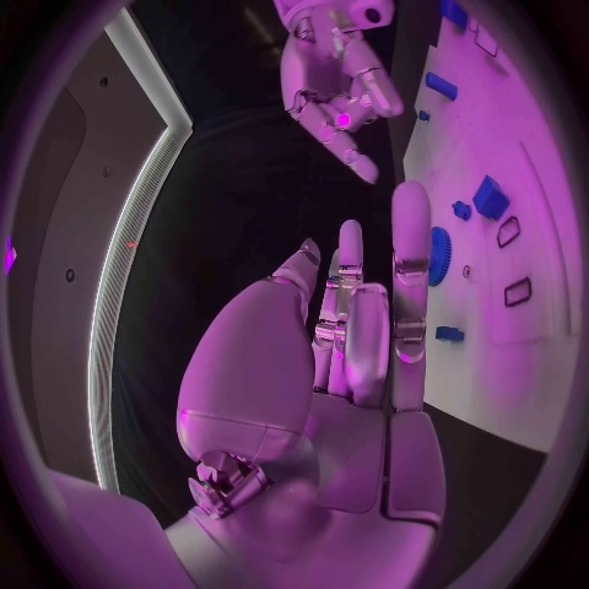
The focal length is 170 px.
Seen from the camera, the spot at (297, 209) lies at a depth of 65.2 cm.
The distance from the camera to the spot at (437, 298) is 17.1 cm.
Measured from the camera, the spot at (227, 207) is 73.3 cm away.
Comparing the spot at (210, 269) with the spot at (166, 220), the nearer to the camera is the spot at (210, 269).
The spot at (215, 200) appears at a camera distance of 76.3 cm.
